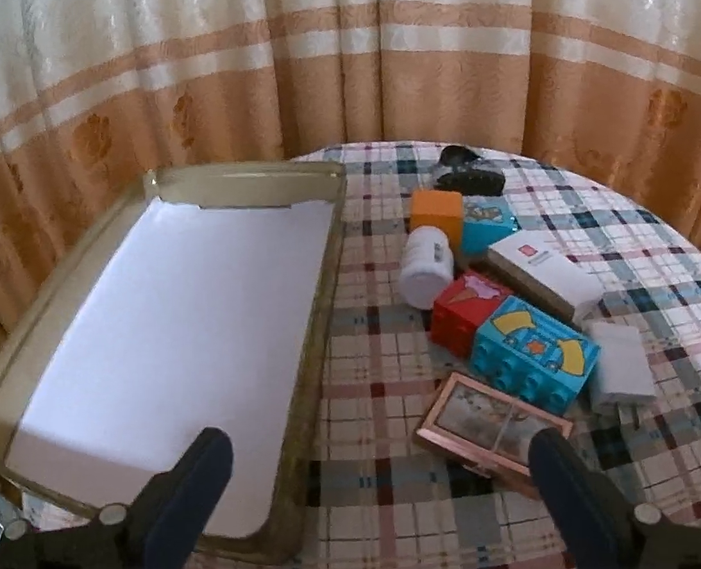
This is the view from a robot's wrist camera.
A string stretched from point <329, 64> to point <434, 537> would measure 49 cm.
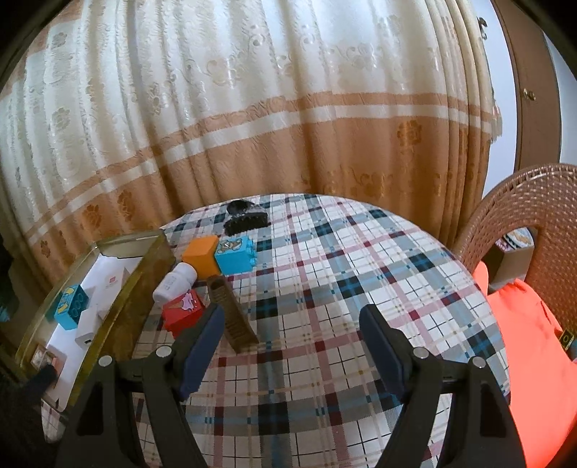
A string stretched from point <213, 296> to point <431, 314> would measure 21 cm.
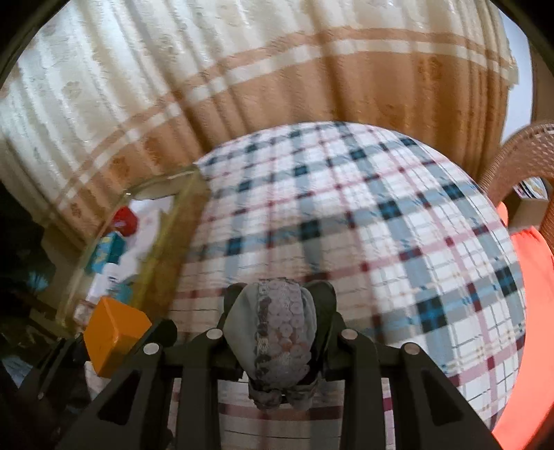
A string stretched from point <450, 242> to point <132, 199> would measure 49 cm.
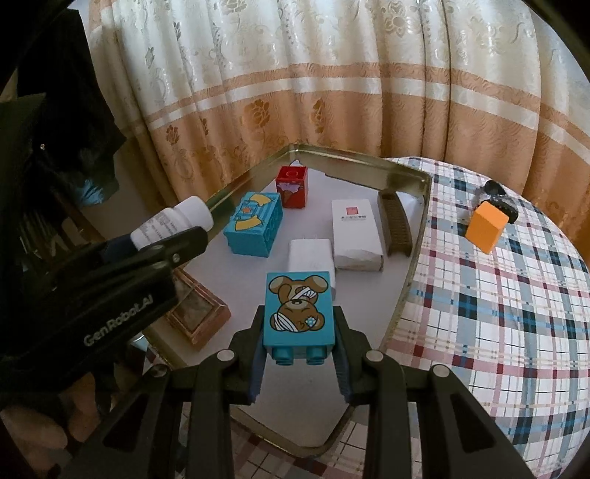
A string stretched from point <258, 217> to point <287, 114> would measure 45 cm.
